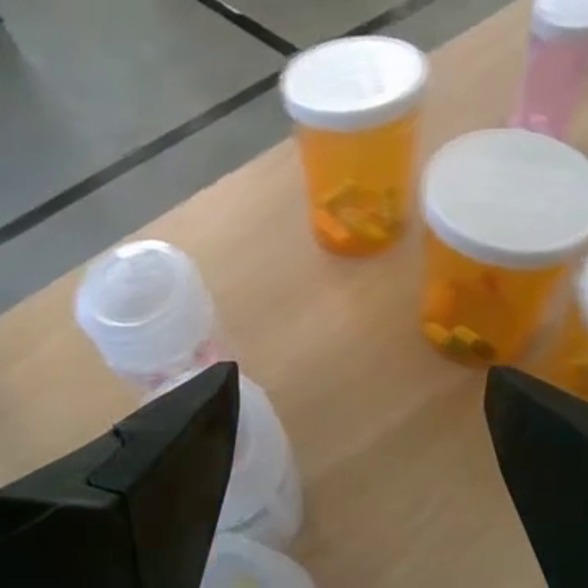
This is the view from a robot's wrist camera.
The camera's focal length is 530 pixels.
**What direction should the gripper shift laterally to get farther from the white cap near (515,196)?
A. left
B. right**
A.

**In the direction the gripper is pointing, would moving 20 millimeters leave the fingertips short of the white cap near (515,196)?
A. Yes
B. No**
A.

